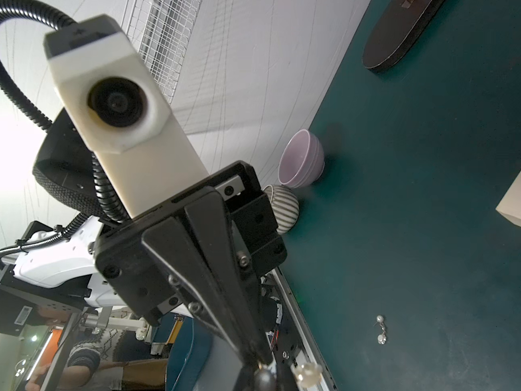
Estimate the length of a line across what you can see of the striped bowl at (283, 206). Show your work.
True span: about 8.7 cm
Edge pixels: (277, 185), (291, 228)
Span in the image = sqrt((291 - 277)^2 + (228 - 185)^2) = 45 px
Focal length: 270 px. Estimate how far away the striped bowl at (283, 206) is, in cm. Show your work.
Depth = focal length * true span / span in the image = 270 * 8.7 / 45 = 52.2 cm
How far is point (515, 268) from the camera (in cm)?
24.0
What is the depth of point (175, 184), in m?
0.14
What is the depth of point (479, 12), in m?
0.35
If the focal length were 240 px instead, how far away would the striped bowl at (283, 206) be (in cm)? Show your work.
Depth = focal length * true span / span in the image = 240 * 8.7 / 45 = 46.4 cm
